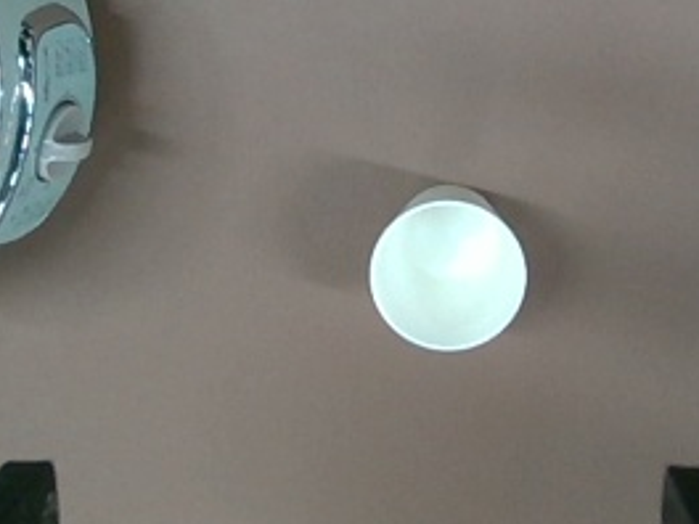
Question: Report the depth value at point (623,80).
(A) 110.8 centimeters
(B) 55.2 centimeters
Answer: (B)

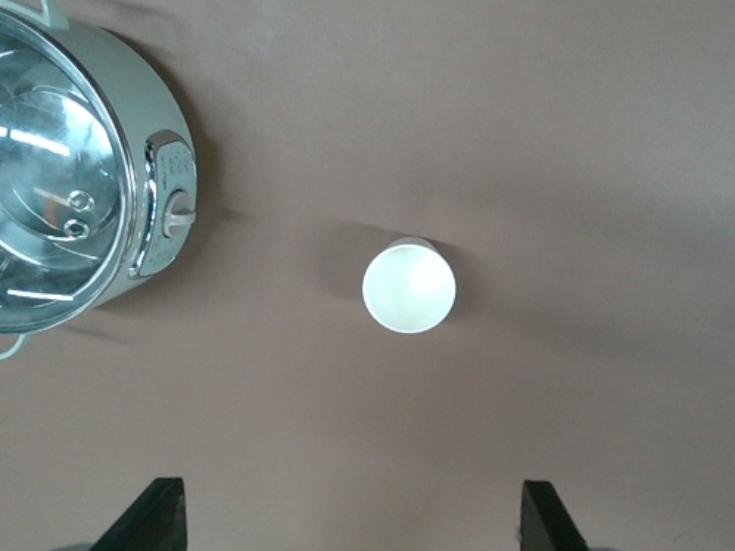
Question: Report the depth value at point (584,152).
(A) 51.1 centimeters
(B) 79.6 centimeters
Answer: (A)

